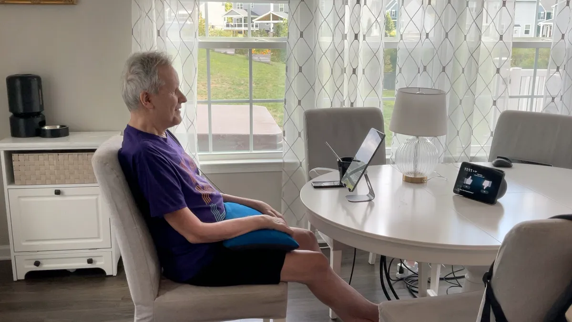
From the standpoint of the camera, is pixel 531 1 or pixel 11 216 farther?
pixel 531 1

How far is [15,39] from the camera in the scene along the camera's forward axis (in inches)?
118

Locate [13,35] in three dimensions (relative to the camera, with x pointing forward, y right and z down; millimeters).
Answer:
(2979, -1611, -743)

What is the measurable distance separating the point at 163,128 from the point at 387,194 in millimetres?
937

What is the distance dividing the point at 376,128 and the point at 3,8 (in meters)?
2.27

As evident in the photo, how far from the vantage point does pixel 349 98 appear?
10.5 feet

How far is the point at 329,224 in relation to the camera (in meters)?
1.81

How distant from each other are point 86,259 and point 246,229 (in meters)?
1.55

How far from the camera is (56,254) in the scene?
2893 mm

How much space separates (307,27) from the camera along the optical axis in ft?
10.1

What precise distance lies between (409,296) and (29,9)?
8.95 feet

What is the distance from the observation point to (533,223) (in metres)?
1.10

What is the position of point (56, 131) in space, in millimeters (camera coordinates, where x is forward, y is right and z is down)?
(2902, -1320, -170)

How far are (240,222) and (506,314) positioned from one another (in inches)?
36.8

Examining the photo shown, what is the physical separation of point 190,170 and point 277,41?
62.0 inches

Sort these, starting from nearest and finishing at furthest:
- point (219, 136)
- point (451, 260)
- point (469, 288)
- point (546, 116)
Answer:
point (451, 260)
point (469, 288)
point (546, 116)
point (219, 136)

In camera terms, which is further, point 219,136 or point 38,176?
point 219,136

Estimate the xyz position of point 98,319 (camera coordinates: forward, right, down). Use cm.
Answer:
(252, -93, 79)

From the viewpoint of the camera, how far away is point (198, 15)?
3.00 m

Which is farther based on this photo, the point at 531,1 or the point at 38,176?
the point at 531,1

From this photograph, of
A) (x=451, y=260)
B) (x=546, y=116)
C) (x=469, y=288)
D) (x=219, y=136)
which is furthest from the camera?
(x=219, y=136)

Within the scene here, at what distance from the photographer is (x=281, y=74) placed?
11.0 feet

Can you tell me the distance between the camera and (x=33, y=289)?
281 centimetres
